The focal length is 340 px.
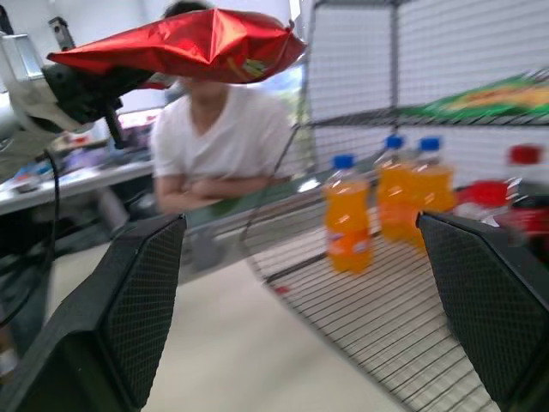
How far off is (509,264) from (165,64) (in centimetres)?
25.6

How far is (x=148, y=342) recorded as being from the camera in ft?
0.236

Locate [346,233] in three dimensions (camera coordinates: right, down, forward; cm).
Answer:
(10.1, 3.7, 45.4)

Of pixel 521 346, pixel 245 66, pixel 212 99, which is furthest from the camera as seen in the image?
pixel 212 99

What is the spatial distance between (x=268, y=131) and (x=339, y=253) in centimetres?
58.5

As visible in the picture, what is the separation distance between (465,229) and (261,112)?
921 mm

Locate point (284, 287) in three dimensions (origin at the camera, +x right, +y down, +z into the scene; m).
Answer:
(0.019, 0.110, 0.457)

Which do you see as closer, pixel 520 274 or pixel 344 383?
pixel 520 274

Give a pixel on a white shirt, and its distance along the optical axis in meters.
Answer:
(214,138), 0.958 meters

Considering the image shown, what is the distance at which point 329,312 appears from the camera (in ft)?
1.295

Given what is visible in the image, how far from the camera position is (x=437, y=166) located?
1.536ft

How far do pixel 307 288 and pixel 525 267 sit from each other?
39.4 centimetres

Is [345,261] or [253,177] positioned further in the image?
[253,177]

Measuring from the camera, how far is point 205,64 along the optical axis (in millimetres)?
243

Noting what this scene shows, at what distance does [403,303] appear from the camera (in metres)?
0.391

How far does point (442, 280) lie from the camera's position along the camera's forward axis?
91mm

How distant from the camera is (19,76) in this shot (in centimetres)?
28.4

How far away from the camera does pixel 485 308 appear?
0.072 m
